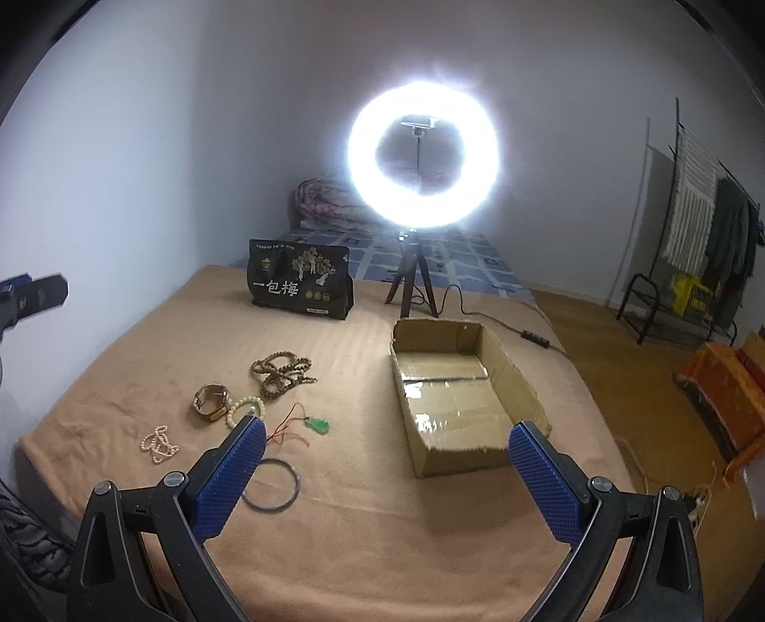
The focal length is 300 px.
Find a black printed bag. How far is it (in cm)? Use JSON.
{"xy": [301, 285], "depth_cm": 59.6}
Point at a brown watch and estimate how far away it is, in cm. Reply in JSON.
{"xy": [212, 403], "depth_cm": 37.2}
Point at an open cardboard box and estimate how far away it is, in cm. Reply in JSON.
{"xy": [454, 393], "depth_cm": 43.7}
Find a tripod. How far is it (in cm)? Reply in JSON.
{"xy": [409, 270], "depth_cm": 57.3}
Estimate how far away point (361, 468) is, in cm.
31.9
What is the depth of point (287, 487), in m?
0.285
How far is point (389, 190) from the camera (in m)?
0.511
